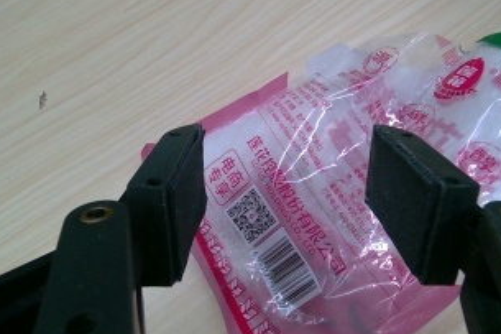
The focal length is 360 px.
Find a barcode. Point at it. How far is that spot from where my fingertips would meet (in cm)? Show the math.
Where the fingertips would meet: pixel (296, 159), depth ≈ 11.2 cm
Barcode: pixel (289, 278), depth ≈ 17.1 cm
Ahead = object depth - fingertip depth = 17.1 - 11.2 = 5.9 cm
Right of the fingertips ≈ 0.2 cm
Down from the fingertips ≈ 5.8 cm
Total distance = √(ahead² + right² + down²) = √(5.9² + 0.2² + 5.8²) = 8.3 cm
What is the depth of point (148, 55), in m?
0.28
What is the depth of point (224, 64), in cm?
26.2
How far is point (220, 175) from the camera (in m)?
0.20
